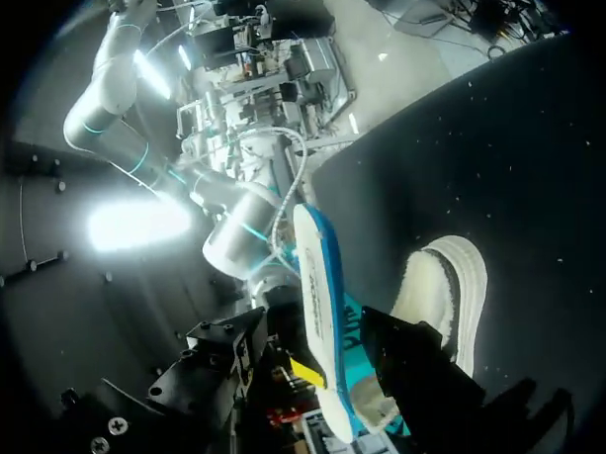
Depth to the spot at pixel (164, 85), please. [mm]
2935mm, roughly.
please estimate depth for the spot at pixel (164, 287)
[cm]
The spot at pixel (164, 287) sits about 302.4cm away.
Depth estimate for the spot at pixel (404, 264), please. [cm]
That's 27.1cm.
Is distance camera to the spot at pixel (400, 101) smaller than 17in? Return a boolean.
False
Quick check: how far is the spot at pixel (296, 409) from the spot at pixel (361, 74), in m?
Roughly 3.733m.
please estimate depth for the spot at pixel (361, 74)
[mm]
Maybe 1235mm.
